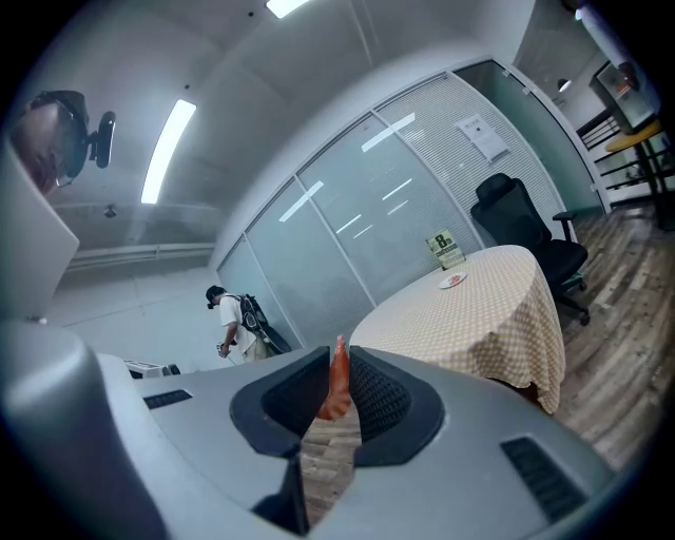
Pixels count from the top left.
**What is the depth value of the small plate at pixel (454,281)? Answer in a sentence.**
The small plate at pixel (454,281) has a depth from the camera of 2.3 ft.

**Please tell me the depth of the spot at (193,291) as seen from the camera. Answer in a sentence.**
Measured from the camera, the spot at (193,291) is 6.9 ft away.

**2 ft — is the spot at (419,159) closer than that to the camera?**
No.

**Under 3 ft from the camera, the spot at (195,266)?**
No.

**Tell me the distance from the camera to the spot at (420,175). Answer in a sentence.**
From where the picture was taken, the spot at (420,175) is about 3.9 ft away.

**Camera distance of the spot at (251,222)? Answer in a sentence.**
Relative to the camera, the spot at (251,222) sits at a depth of 6.4 ft.

